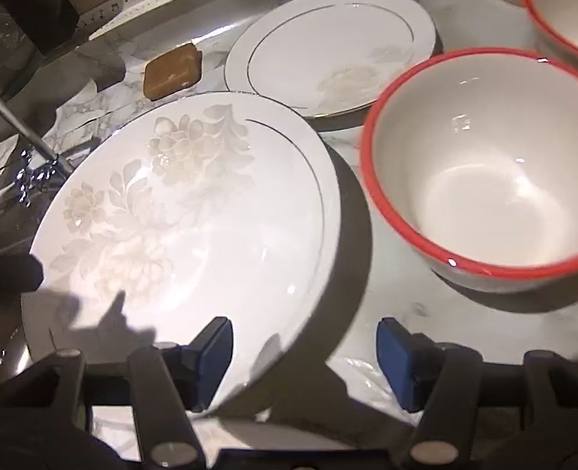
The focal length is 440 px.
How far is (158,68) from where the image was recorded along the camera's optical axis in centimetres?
35.6

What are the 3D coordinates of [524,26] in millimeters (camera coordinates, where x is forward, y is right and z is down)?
(275, 179, -159)

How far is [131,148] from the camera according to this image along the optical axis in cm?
28.9

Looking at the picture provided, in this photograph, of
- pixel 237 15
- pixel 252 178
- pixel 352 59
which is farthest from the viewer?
pixel 237 15

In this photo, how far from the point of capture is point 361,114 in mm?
275

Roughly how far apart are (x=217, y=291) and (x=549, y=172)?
7.43 inches

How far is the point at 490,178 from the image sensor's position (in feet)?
0.73

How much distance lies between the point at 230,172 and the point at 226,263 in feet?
0.20

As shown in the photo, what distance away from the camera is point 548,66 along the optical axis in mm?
170

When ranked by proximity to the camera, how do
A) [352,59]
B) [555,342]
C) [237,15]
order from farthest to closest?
[237,15] > [352,59] > [555,342]

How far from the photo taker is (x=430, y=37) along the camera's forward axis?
275mm

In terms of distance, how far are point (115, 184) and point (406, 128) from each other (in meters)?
0.20

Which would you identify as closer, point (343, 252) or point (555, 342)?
point (555, 342)

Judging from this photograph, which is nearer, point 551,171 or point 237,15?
point 551,171

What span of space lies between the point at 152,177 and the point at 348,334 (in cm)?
17.3

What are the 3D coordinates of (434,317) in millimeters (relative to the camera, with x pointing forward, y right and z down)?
(199, 69, 39)

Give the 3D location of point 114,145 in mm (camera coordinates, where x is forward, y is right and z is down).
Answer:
(287, -122, -61)

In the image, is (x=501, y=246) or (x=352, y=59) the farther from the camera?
(x=352, y=59)

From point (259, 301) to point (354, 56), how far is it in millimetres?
190

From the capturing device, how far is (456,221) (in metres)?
0.22

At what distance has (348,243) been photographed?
231 millimetres

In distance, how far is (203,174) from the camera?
28.5 centimetres

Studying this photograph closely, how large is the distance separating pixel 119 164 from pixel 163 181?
35mm
